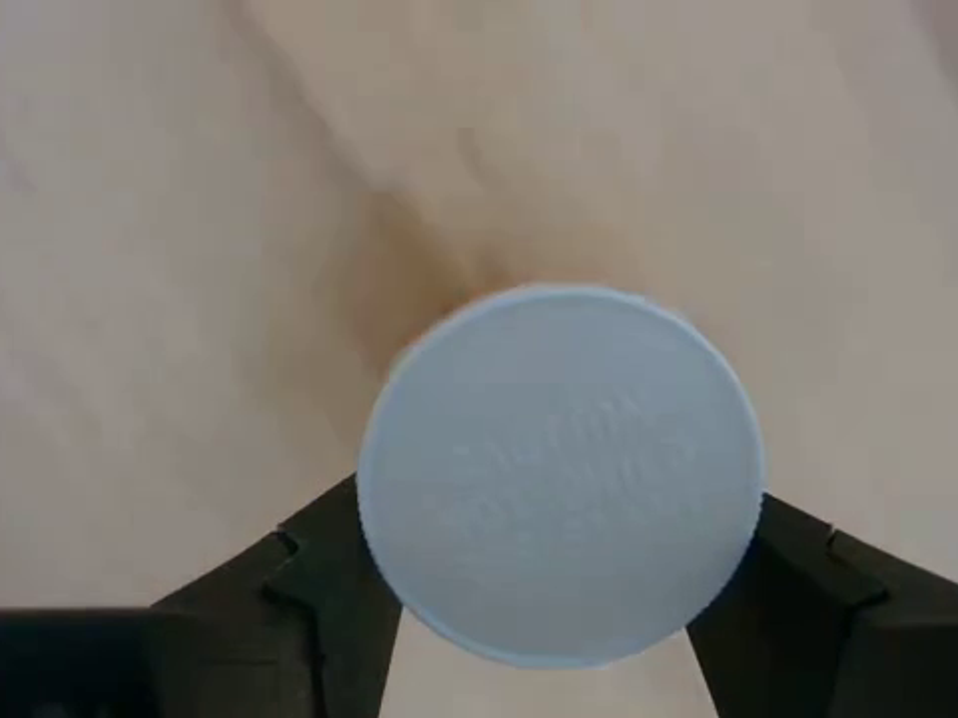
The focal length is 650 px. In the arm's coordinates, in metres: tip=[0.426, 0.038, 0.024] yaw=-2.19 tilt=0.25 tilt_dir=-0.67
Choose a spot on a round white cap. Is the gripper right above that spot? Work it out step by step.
Round white cap: at (559, 473)
Going straight down, the gripper lands at: (542, 471)
Offset right in the image ≈ -0.003 m
Offset up in the image ≈ 0.010 m
Image right, in the arm's axes = (cos(yaw), sin(yaw)) = (cos(-2.19), sin(-2.19)) = (-0.580, -0.814)
Image up, in the arm's axes = (-sin(yaw), cos(yaw)) = (0.814, -0.580)
Move = offset right × image right + offset up × image up = -0.003 × (-0.580, -0.814) + 0.010 × (0.814, -0.580) = (0.010, -0.003) m
Goal = tip + move = (0.426, 0.038) + (0.010, -0.003) = (0.436, 0.035) m
Length of the move = √(0.010² + (-0.003)²) = 0.010 m
Lined up (within 0.02 m)? 0.010 < 0.02, so yes
